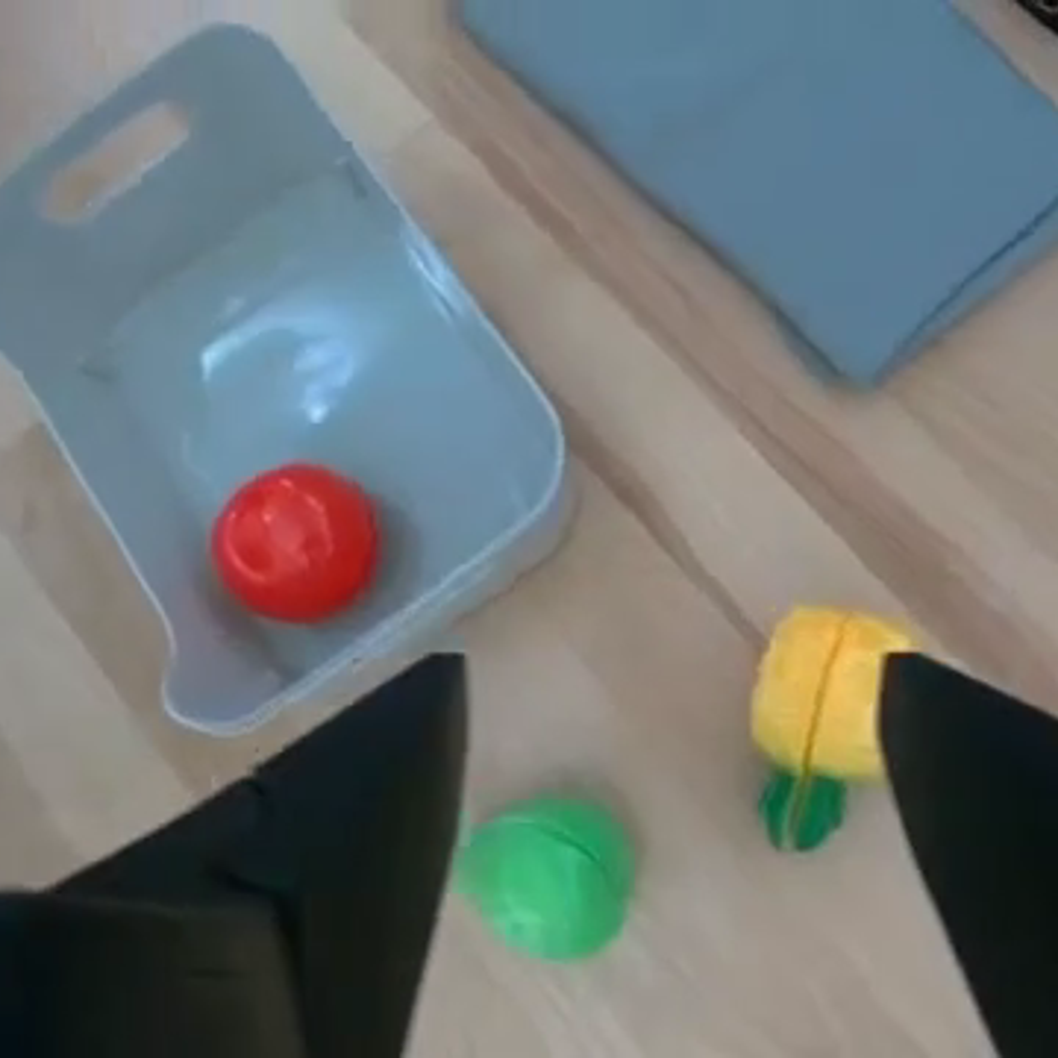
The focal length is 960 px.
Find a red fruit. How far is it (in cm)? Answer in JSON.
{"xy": [298, 527], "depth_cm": 30.3}
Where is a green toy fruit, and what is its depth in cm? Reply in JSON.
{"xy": [545, 862], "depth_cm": 27.7}
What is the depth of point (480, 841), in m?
0.282
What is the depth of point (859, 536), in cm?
32.0
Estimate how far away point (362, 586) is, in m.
0.314
